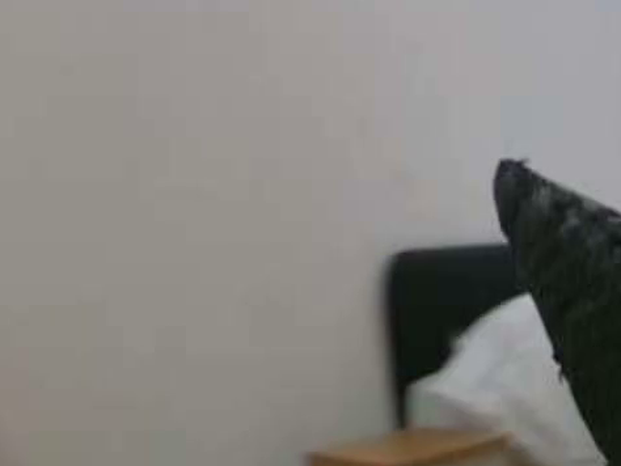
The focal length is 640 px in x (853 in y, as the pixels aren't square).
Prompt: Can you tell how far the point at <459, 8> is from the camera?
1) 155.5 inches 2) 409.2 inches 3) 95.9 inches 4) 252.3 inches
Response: 3

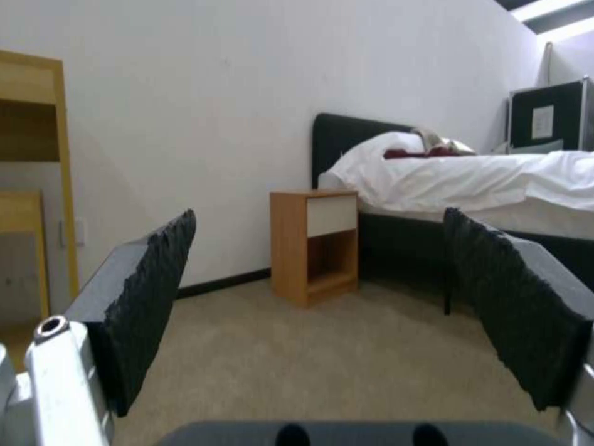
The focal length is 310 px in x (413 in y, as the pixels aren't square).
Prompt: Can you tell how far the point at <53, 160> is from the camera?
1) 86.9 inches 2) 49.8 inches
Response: 2

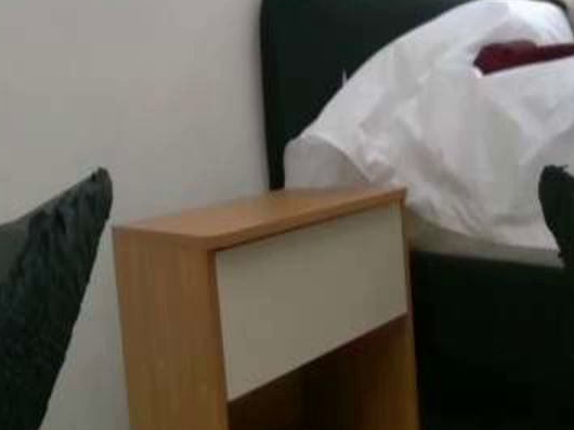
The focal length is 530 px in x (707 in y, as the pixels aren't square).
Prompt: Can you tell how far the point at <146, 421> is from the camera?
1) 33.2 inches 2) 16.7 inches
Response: 1

